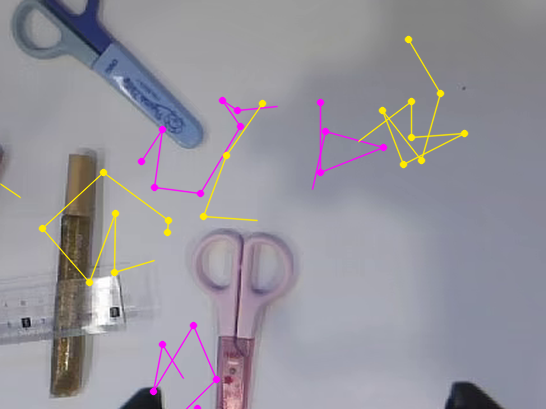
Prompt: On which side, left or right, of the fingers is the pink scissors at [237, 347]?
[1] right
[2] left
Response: [2] left

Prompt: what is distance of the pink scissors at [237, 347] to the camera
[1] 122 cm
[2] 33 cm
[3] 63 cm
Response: [2] 33 cm

